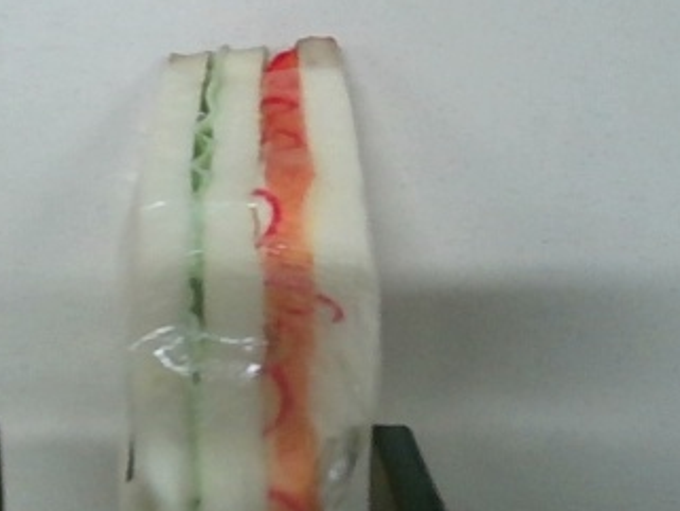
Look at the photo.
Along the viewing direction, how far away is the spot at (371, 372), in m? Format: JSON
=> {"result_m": 0.167}
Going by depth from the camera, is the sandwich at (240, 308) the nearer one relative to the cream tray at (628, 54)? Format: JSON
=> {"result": true}
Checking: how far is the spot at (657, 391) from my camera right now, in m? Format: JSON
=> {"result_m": 0.246}
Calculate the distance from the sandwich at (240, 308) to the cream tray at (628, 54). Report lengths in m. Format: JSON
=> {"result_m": 0.140}
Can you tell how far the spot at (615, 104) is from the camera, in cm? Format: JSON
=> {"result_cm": 23.5}
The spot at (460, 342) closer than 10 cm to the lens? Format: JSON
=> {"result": false}
